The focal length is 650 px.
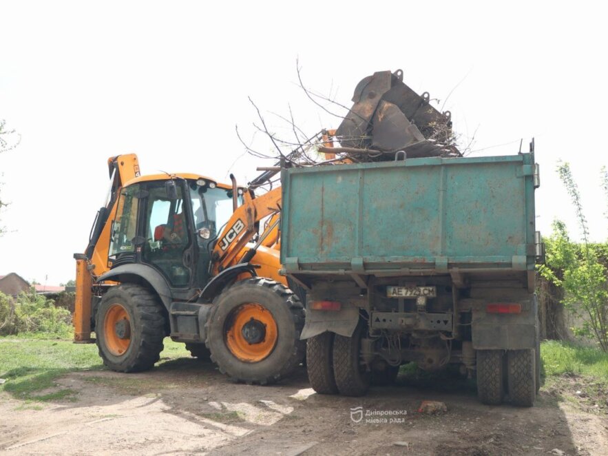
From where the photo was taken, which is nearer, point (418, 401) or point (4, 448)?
point (4, 448)

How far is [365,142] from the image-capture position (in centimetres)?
809

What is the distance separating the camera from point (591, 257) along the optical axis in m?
11.4

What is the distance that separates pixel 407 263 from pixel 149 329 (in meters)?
5.06

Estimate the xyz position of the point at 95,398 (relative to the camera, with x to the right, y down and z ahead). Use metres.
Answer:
(-2.57, 2.10, 7.96)

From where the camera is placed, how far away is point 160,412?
705cm

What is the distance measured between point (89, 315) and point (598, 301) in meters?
8.90

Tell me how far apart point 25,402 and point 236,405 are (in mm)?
2631

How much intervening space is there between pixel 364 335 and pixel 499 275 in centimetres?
184

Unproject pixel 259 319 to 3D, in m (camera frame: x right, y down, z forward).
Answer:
(-0.61, 1.28, 9.00)

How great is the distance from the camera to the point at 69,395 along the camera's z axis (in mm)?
8106

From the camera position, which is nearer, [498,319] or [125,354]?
[498,319]

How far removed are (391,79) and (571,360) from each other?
5308 mm

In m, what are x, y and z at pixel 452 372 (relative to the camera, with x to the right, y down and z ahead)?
(2.19, 2.12, 9.49)

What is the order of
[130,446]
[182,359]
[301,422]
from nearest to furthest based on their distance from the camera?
1. [130,446]
2. [301,422]
3. [182,359]

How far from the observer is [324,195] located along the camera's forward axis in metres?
6.95

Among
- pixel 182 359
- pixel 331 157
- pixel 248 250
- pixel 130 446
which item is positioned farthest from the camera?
pixel 182 359

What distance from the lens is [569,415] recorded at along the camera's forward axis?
22.3 feet

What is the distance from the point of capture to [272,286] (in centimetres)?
884

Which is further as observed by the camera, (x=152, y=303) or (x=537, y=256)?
(x=152, y=303)

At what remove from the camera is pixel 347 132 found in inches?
323

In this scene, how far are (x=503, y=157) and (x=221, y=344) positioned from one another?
15.6 ft

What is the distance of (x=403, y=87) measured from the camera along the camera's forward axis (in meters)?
8.26
